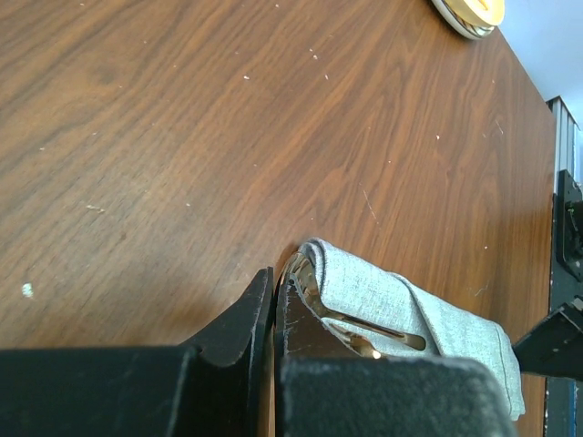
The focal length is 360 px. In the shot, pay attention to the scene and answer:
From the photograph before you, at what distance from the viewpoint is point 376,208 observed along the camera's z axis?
1.031 feet

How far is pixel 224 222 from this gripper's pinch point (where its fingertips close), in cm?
8.9

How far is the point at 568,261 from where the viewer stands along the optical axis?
0.529 m

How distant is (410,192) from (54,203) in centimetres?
29.2

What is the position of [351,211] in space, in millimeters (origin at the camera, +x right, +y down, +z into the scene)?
(44, -8, 294)

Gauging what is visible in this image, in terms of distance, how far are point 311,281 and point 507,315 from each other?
0.307m

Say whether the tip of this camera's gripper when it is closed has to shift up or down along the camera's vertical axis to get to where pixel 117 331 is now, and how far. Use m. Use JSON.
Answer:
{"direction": "down", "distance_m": 0.031}

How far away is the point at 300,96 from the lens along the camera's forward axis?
0.950 feet

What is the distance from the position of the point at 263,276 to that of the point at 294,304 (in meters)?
0.034

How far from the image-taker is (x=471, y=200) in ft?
1.376

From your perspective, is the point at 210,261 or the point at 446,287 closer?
the point at 210,261

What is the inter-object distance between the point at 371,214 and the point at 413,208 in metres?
0.062

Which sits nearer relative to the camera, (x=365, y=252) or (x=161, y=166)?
(x=161, y=166)

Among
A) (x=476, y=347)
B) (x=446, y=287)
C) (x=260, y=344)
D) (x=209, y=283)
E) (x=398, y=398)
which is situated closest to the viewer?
(x=398, y=398)

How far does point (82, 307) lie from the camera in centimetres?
17.1

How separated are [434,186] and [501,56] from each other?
377mm

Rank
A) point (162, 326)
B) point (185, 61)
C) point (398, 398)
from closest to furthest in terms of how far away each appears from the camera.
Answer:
point (398, 398) → point (162, 326) → point (185, 61)

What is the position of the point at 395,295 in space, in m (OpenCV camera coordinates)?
(0.075, 0.056, 0.269)

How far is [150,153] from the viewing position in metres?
0.207

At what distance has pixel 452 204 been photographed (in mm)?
390

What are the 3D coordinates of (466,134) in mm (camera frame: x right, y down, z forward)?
(216, -111, 450)

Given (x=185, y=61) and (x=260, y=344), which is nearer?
(x=260, y=344)

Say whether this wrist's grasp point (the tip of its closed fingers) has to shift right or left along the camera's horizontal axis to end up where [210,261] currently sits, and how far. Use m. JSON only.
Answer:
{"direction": "left", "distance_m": 0.044}

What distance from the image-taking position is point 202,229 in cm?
21.5

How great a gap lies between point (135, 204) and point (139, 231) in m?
0.016

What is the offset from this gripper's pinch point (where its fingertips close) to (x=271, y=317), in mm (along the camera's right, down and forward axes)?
(1, 3, -48)

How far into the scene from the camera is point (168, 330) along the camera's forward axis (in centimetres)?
19.1
